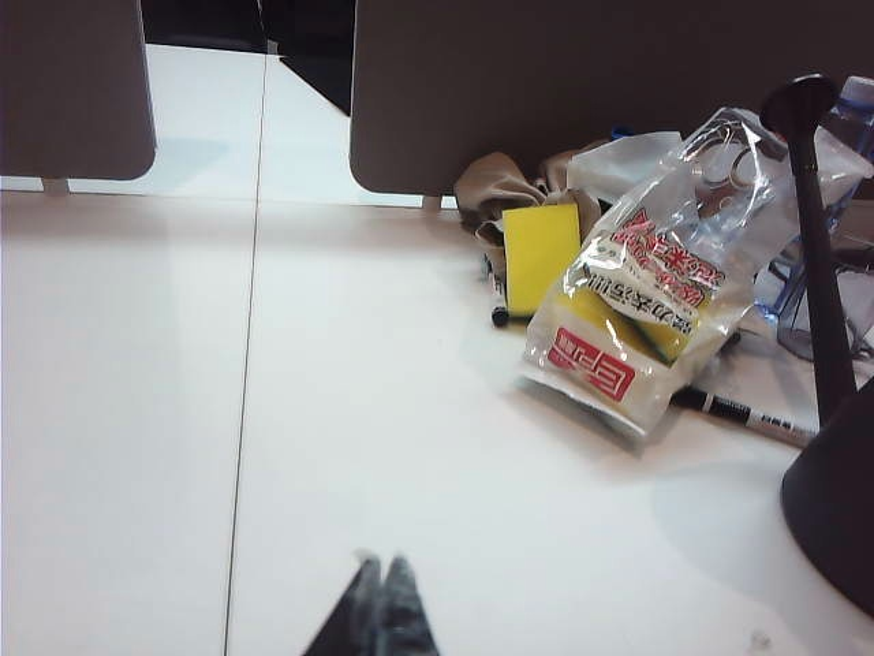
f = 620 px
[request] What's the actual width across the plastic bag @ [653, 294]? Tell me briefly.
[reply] Close to 13.0 centimeters.
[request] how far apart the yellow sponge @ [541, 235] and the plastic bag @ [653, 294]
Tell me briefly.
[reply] The distance is about 14.4 centimeters.
